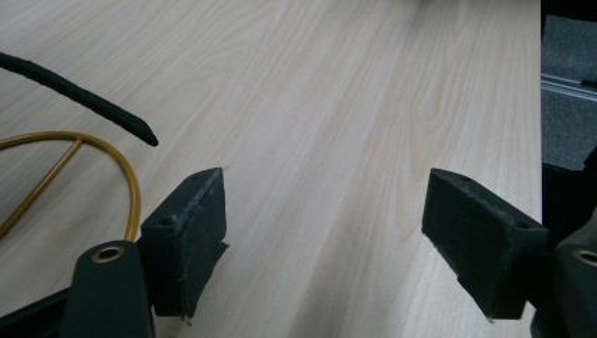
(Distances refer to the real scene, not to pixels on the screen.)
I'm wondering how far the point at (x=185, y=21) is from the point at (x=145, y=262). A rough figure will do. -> 29 centimeters
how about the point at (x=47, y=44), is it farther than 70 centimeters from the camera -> no
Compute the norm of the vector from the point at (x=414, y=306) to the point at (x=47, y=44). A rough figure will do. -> 37 centimeters
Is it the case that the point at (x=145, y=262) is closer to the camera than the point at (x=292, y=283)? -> yes
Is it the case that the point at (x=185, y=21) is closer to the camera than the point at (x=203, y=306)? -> no
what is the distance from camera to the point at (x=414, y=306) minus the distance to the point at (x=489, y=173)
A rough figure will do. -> -4 centimeters
